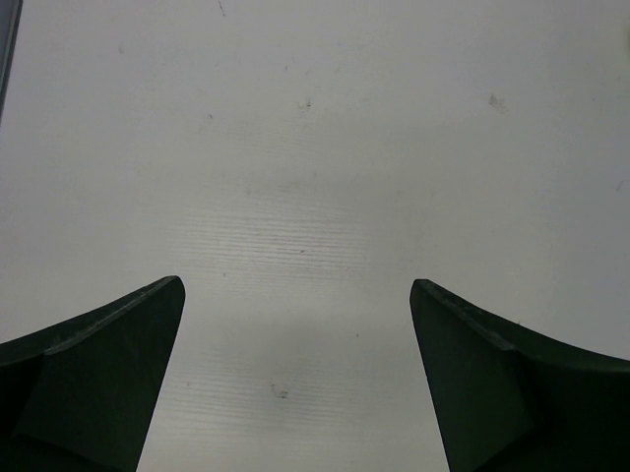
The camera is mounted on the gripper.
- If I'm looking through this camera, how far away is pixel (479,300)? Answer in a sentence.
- The z-distance from the camera to pixel (479,300) is 0.363 m.
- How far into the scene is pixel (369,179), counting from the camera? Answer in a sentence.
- From the viewpoint of this photo, pixel (369,179) is 0.365 m away.
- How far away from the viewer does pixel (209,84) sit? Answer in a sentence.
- The distance between the lens and pixel (209,84) is 0.372 m.
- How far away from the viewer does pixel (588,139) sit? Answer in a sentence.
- In camera coordinates, pixel (588,139) has a depth of 0.390 m.
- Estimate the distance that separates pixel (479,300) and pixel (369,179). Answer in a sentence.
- A straight line from pixel (479,300) to pixel (369,179) would be 0.155 m long.
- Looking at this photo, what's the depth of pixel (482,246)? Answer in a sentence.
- The camera sees pixel (482,246) at a depth of 0.368 m.
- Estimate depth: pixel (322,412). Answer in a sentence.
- Pixel (322,412) has a depth from the camera of 0.341 m.
